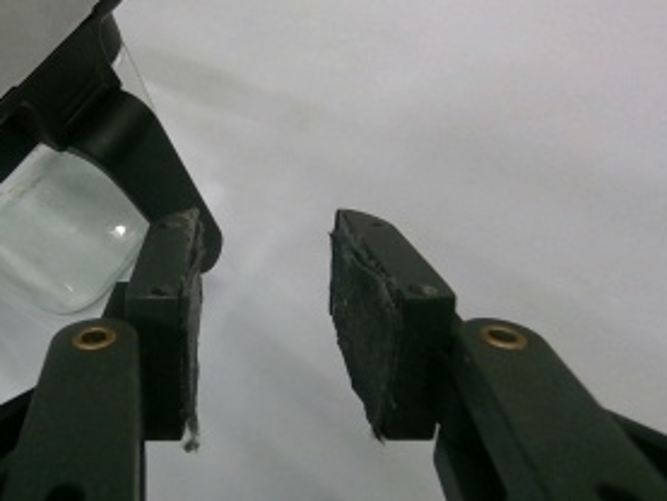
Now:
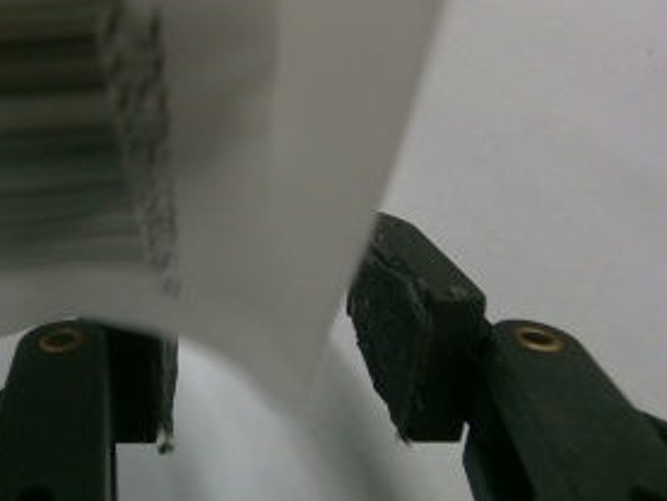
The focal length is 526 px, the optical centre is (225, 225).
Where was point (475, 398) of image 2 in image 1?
on the gripper
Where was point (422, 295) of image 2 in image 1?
on the gripper
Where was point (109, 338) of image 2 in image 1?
on the gripper
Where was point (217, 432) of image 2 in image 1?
out of view
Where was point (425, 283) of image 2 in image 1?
on the gripper
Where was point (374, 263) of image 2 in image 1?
on the gripper
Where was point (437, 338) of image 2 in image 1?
on the gripper
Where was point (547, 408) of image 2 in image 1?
on the gripper
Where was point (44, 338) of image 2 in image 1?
on the gripper
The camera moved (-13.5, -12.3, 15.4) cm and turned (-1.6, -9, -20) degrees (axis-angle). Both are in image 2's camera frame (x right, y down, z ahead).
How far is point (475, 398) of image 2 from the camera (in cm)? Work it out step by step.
In image 1: it moves with the camera, so can't triangulate
Estimated depth ≈ 7.0 cm
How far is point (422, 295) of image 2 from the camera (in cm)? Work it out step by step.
In image 1: it moves with the camera, so can't triangulate
Estimated depth ≈ 7.2 cm
